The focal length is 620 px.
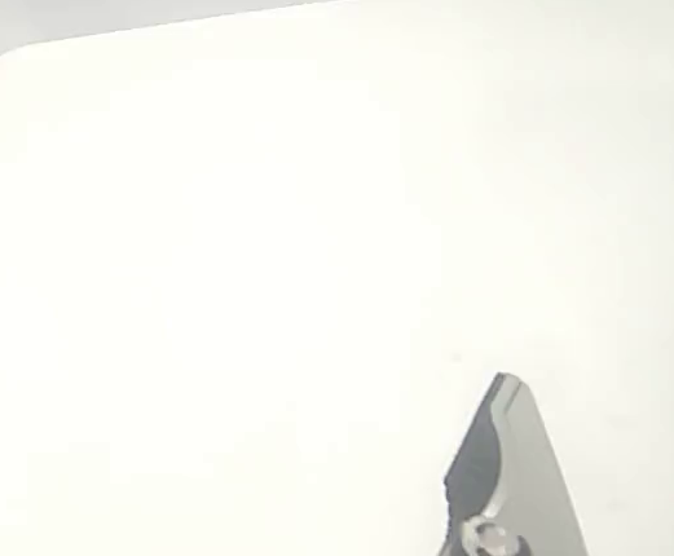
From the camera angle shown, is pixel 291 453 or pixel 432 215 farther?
pixel 432 215

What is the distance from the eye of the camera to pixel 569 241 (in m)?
0.378

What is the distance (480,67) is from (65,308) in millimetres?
332

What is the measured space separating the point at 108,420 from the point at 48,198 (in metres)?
0.196

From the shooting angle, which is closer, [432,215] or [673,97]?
[432,215]

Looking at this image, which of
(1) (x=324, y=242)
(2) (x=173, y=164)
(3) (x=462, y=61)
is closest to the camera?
(1) (x=324, y=242)

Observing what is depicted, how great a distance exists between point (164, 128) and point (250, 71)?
85mm

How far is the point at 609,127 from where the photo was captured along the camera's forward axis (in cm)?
43.9

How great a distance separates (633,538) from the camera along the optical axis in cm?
27.2

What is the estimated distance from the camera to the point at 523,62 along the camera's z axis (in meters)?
0.488

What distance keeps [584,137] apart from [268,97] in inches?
8.18

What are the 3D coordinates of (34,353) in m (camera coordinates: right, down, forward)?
(-0.173, 0.042, 0.332)

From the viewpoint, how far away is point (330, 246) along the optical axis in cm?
38.0

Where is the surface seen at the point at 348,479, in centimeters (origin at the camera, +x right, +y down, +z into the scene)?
(0.6, 9.1, 28.6)

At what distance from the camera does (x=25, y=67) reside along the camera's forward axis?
1.738 ft

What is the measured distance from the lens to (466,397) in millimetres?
315

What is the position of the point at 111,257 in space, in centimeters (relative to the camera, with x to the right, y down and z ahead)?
(-14.0, -1.5, 37.9)

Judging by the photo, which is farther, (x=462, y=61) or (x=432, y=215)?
(x=462, y=61)

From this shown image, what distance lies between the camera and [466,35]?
20.23 inches

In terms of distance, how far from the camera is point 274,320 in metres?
0.346

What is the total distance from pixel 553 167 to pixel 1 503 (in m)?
0.368

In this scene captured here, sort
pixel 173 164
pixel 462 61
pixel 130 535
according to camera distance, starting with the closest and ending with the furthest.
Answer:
pixel 130 535
pixel 173 164
pixel 462 61
